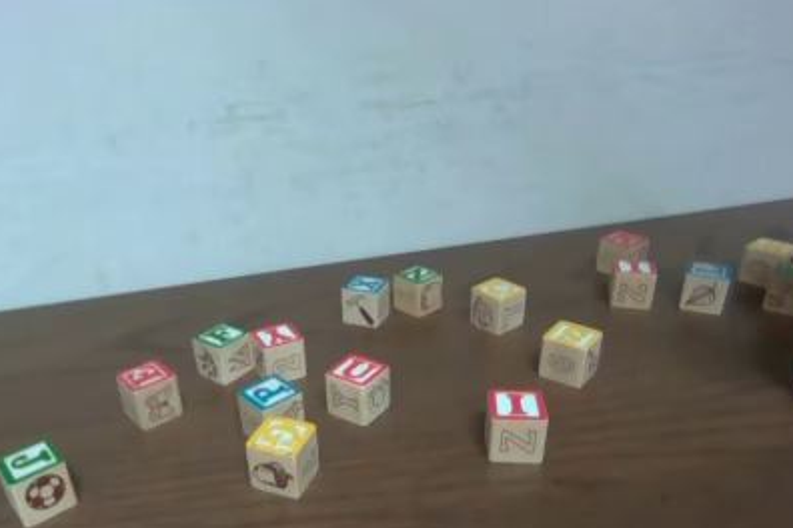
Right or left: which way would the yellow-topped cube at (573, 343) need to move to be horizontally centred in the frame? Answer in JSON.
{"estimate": "left"}
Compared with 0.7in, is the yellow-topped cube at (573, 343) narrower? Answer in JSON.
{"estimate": false}
